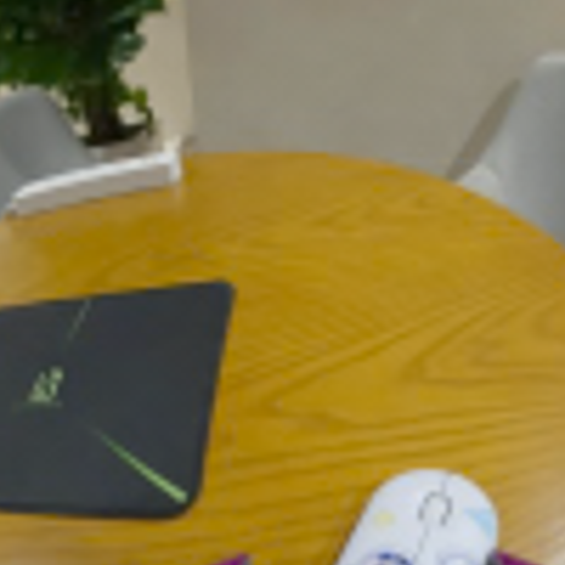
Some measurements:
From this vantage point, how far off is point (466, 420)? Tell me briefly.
Approximately 24.6 cm.
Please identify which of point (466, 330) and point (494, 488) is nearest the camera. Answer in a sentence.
It's point (494, 488).
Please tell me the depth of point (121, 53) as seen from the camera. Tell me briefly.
Roughly 127.2 cm.
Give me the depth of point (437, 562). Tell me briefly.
Approximately 13.7 cm.
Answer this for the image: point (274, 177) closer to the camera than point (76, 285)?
nope
